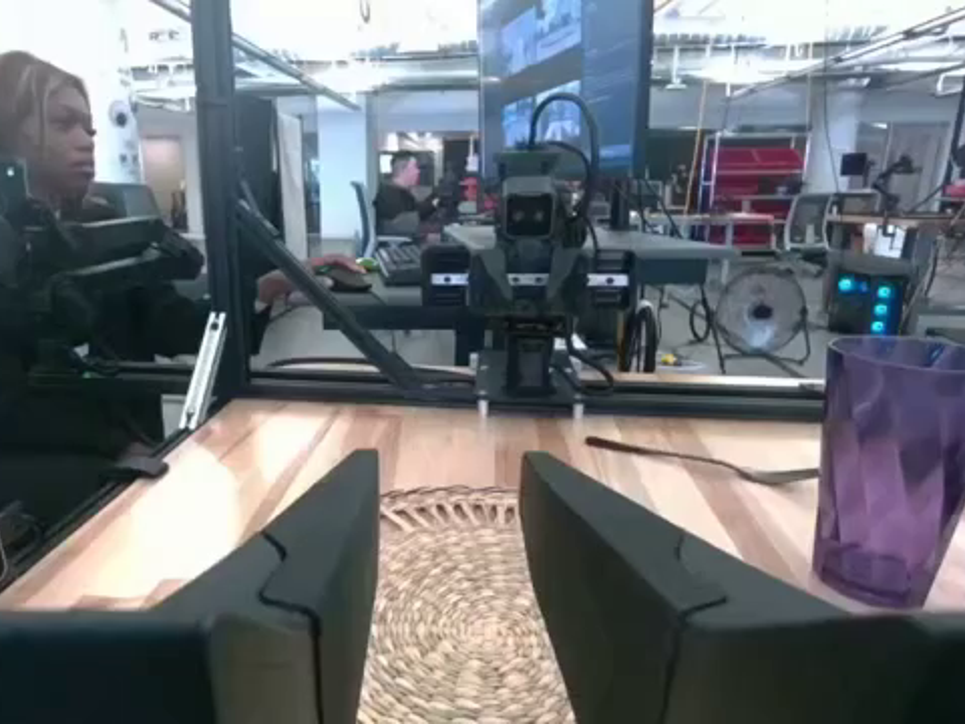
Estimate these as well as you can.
Prompt: Do you know how far the fingertips are from the cup @ (917, 391) (mm)?
Response: 372 mm.

